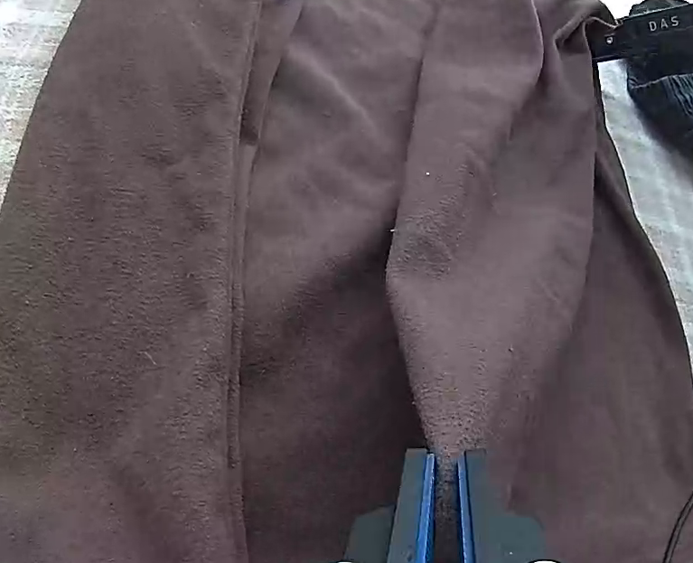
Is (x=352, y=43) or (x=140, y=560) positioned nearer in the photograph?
(x=140, y=560)

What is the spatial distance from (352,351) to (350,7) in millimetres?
187

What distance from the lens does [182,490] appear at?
13.8cm

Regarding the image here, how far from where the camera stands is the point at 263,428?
17.3cm

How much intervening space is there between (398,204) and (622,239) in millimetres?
146

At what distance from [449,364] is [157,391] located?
0.090 metres

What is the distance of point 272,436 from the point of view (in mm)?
173

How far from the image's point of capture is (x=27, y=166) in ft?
0.517

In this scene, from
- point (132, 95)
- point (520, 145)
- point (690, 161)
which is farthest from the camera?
point (690, 161)

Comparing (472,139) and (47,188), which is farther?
(472,139)

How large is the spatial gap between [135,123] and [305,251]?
77 millimetres

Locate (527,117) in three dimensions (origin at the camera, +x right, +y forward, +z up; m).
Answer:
(0.087, 0.257, 0.083)

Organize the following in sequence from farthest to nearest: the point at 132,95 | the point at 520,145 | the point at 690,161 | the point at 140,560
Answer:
the point at 690,161, the point at 520,145, the point at 132,95, the point at 140,560

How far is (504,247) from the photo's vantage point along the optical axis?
0.215m

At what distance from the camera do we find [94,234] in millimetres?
159

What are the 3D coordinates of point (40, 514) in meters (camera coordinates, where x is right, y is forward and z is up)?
(-0.088, 0.127, -0.060)

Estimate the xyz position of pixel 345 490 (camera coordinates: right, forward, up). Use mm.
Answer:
(-2, 175, -69)

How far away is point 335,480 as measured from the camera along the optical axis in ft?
0.574

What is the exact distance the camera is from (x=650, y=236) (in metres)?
0.307

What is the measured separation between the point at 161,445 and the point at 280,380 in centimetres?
5.0

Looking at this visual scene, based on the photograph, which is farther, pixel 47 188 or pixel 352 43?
pixel 352 43

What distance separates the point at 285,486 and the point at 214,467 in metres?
0.034

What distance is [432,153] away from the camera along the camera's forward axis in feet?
0.724
